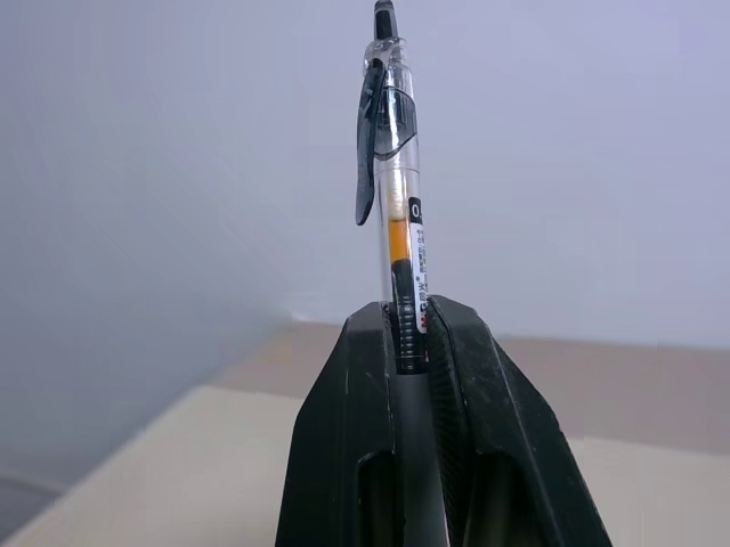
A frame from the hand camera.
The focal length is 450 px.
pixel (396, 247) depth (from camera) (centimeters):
10.0
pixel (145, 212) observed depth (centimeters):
77.2
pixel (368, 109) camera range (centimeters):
11.1
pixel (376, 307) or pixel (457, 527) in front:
pixel (457, 527)
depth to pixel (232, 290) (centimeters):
76.6
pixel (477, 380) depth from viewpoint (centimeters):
6.6
